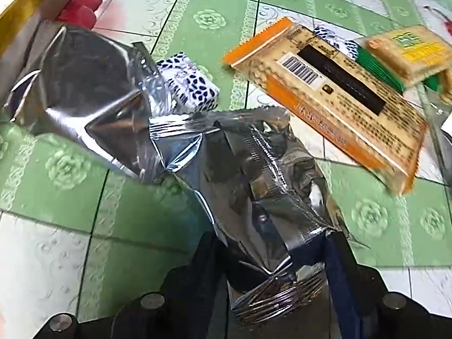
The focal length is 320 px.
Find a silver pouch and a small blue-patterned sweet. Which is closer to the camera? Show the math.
Silver pouch: at (92, 97), depth: about 12.1 cm
Small blue-patterned sweet: at (189, 82), depth: about 14.8 cm
Compare the depths: 12.1 < 14.8
Answer: silver pouch
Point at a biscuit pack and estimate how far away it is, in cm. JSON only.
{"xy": [339, 97], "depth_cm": 17.0}
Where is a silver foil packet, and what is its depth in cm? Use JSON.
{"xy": [257, 175], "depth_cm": 12.0}
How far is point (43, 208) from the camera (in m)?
0.111
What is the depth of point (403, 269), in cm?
15.2
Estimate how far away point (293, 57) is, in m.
0.175
